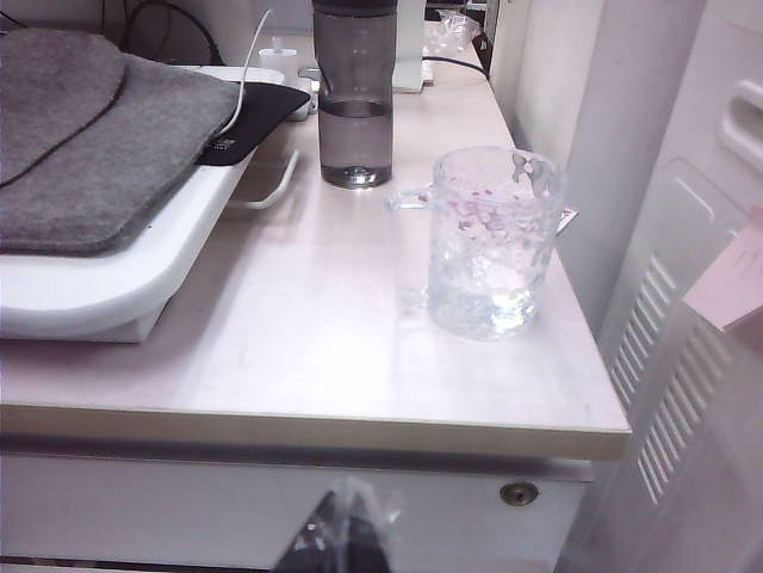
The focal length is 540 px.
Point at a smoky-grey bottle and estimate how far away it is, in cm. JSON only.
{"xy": [355, 30], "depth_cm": 43.8}
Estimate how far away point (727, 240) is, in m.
0.37
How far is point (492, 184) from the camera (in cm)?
34.5
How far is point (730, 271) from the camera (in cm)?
34.1
